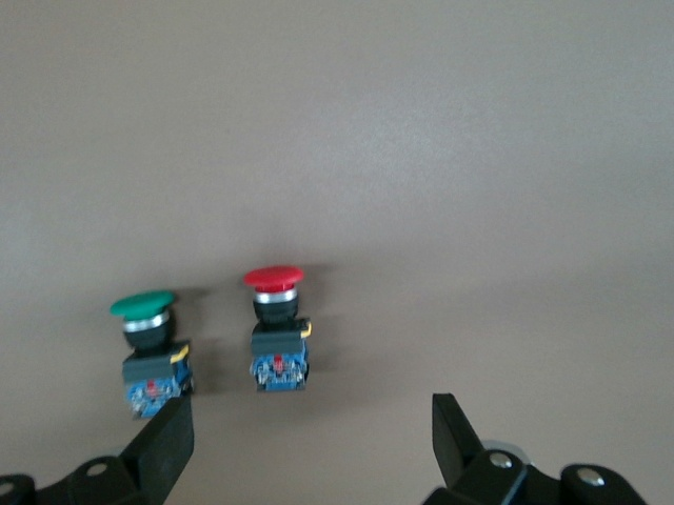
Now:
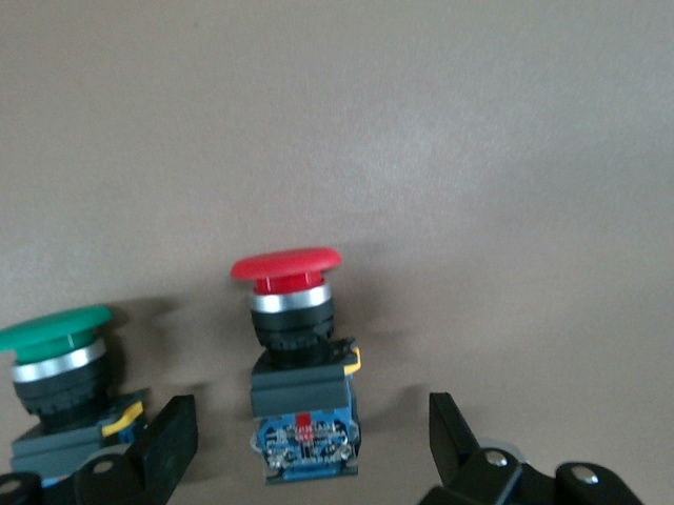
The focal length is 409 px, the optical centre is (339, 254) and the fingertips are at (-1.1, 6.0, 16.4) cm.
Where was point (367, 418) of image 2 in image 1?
[314, 362]
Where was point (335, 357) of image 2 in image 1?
[297, 327]
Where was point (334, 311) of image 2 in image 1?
[298, 303]
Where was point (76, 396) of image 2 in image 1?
[155, 341]
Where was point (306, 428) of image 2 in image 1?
[279, 363]
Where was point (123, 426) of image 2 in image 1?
[180, 359]
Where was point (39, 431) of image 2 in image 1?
[134, 358]
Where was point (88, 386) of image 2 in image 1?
[162, 336]
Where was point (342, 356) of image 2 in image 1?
[301, 327]
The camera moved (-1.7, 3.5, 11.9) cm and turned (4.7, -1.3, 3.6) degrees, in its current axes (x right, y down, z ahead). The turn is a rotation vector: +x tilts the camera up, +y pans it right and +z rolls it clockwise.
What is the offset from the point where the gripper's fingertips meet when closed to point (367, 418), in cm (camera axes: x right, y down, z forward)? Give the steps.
Same point in image 1: (314, 362)
Lens distortion: small
With the camera's turn undone = (314, 362) rotated by (-4.7, 1.3, -3.6) degrees = (331, 400)
Parallax in x = 331 - 367 = -36 px
Pixels from centre = 331 - 339 = -8 px
Depth = (focal length × move right - pixels from centre × move ahead) / parallax = (409 × (-1.7) - (-8) × 11.9) / (-36) = (-695.3 - (-95.2)) / (-36) = -600.1 / (-36) = 16.7 cm
Right of the camera = (x - centre x) × depth / focal length = (367 - 339) × 16.7 / 409 = 1.1 cm
Down from the camera = (y - centre y) × depth / focal length = (418 - 254) × 16.7 / 409 = 6.7 cm
Offset = (right, down, depth) - fingertips = (1.1, 6.7, 16.7) - (-1.1, 6.0, 16.4) = (2.2, 0.7, 0.3) cm
If I closed now, would that point be between the fingertips? maybe
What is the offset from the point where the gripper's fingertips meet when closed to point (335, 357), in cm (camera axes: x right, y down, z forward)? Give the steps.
Same point in image 1: (297, 327)
Lens distortion: small
With the camera's turn undone = (297, 327) rotated by (-4.7, 1.3, -3.6) degrees = (311, 364)
Parallax in x = 311 - 335 = -24 px
Pixels from centre = 311 - 339 = -28 px
Depth = (focal length × move right - pixels from centre × move ahead) / parallax = (409 × (-1.7) - (-28) × 11.9) / (-24) = (-695.3 - (-333.2)) / (-24) = -362.1 / (-24) = 15.1 cm
Right of the camera = (x - centre x) × depth / focal length = (335 - 339) × 15.1 / 409 = -0.1 cm
Down from the camera = (y - centre y) × depth / focal length = (357 - 254) × 15.1 / 409 = 3.8 cm
Offset = (right, down, depth) - fingertips = (-0.1, 3.8, 15.1) - (-1.1, 6.0, 16.4) = (1.0, -2.2, -1.3) cm
If I closed now, would that point be between the fingertips? no
